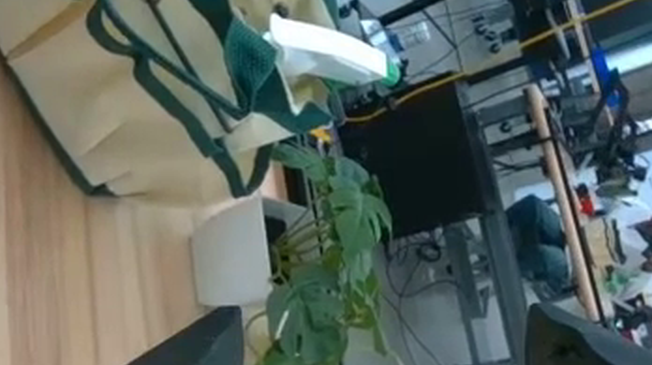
Would the gripper have to move left or right to meet the white pot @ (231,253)?
left

If the hand keeps moving straight where it points, how far until the fingertips are level with the white pot?
259 millimeters

